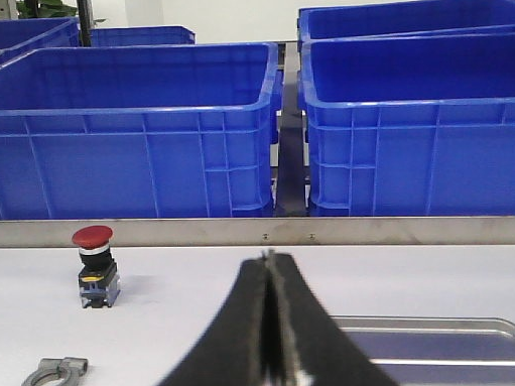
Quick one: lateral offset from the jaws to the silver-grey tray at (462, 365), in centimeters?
16 centimeters right.
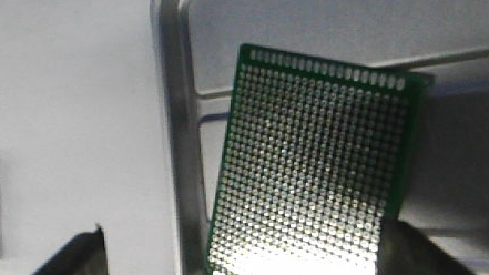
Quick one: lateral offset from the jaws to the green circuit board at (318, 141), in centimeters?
2 centimeters right.
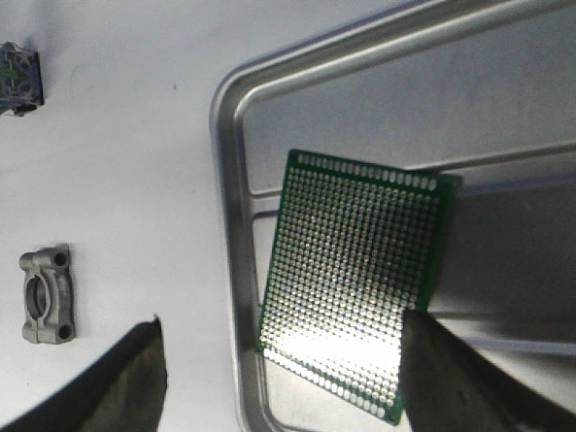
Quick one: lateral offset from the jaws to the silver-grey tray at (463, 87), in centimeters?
5 centimeters right.
